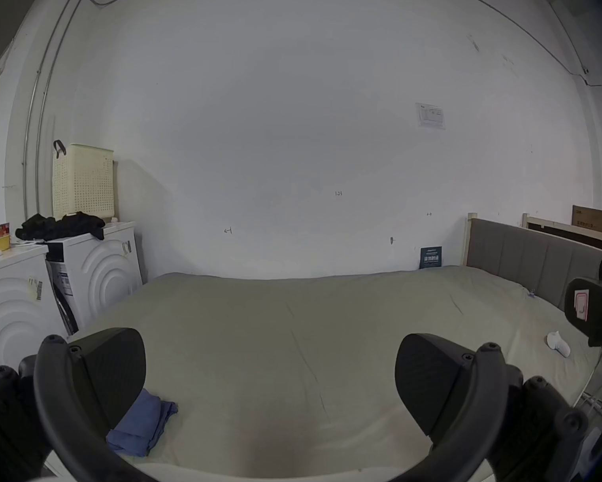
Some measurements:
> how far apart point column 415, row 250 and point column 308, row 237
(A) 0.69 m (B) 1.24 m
A
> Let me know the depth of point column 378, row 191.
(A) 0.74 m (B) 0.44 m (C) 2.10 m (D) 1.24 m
D
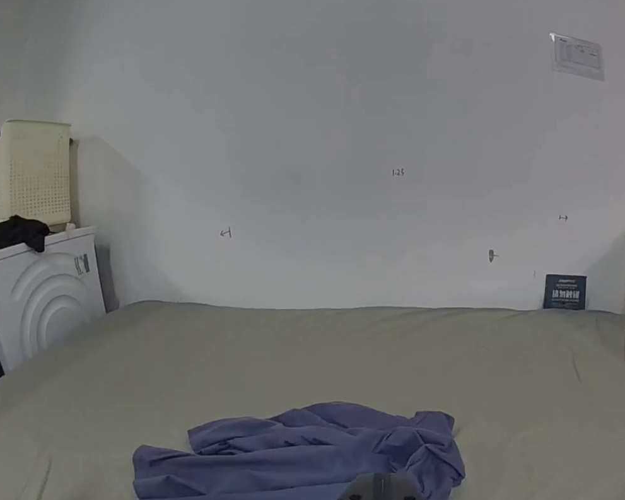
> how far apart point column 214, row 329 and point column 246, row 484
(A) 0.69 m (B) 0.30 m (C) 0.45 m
A
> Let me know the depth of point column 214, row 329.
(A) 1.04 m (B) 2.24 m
A
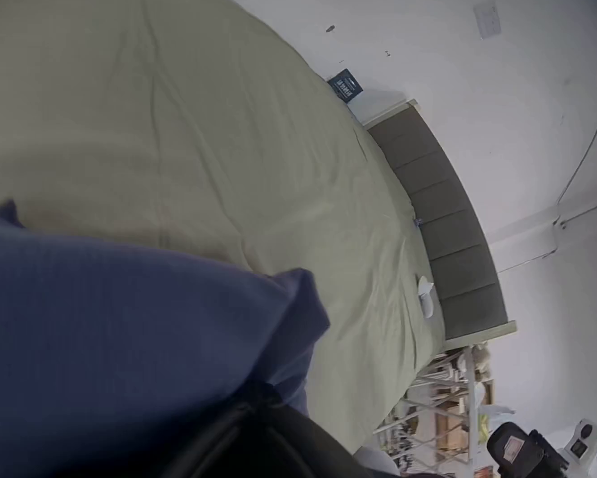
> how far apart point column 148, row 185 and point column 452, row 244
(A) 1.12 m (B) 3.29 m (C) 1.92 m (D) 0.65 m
A
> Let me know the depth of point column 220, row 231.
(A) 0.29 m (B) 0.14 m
B
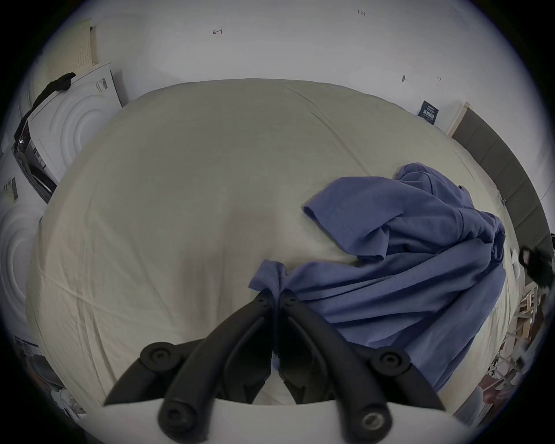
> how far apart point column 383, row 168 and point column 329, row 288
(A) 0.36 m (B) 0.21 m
B
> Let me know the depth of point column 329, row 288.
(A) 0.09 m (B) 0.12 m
B
